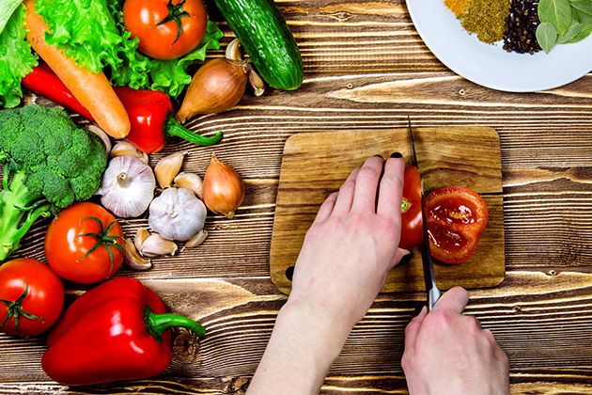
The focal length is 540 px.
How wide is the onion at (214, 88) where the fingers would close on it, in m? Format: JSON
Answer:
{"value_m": 0.05}
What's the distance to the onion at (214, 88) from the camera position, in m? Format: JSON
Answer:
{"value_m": 0.57}
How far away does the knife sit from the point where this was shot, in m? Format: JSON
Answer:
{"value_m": 0.52}
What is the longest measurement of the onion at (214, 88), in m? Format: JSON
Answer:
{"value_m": 0.10}
